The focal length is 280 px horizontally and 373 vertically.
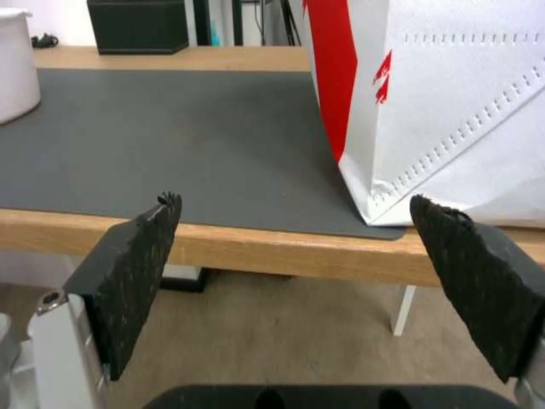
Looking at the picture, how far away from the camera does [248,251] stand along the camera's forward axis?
0.23m

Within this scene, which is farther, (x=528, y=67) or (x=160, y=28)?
(x=160, y=28)

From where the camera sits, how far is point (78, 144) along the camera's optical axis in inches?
13.80

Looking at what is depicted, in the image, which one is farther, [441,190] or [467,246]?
[441,190]

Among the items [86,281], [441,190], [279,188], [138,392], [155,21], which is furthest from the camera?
[138,392]

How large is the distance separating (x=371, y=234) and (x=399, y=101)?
3.15 inches

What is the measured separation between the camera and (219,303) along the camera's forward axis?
119.4cm

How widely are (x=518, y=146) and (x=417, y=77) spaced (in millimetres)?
81

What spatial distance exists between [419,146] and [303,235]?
0.10m

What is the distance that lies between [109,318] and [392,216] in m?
0.20

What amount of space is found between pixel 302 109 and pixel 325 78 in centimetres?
19.5

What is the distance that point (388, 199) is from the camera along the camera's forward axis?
21.4 cm

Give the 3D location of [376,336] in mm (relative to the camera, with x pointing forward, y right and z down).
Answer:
(1081, 404, 384)

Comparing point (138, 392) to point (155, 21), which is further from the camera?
point (138, 392)

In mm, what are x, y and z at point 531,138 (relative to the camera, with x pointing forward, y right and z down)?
(184, 173, -34)

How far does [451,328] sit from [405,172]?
1.17 meters

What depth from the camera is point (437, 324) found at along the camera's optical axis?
112.3 cm

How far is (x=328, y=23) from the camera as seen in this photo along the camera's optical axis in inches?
8.04

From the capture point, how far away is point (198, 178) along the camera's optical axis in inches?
11.39

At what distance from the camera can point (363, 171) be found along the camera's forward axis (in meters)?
0.21

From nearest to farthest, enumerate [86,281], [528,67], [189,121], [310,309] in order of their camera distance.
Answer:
[86,281]
[528,67]
[189,121]
[310,309]

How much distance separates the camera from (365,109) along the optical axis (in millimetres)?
196

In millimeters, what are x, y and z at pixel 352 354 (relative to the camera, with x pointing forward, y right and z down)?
(1034, 298, 416)
